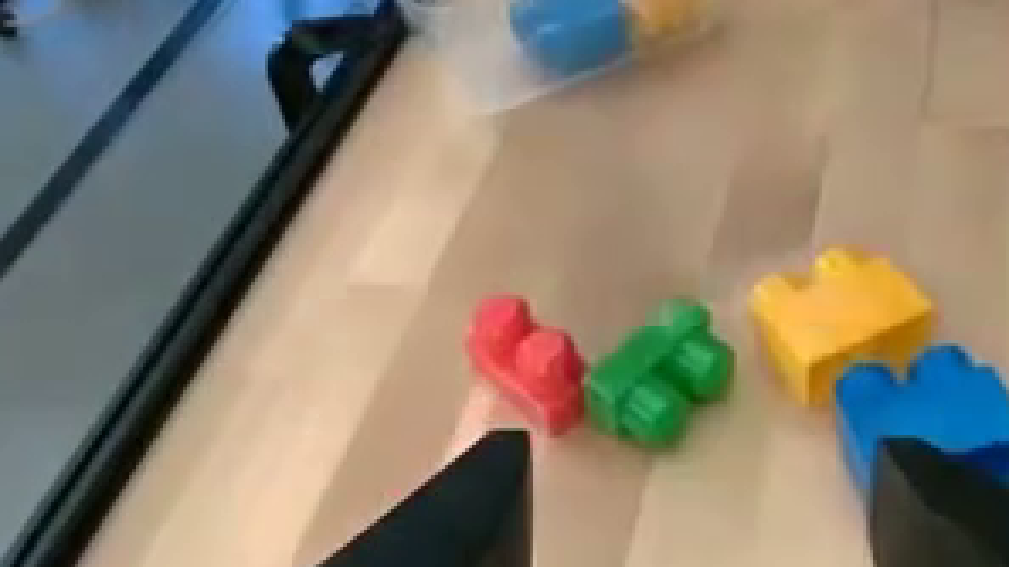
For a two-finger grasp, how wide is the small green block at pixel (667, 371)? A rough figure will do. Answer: approx. 4 centimeters
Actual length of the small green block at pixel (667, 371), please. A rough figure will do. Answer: approx. 6 centimeters
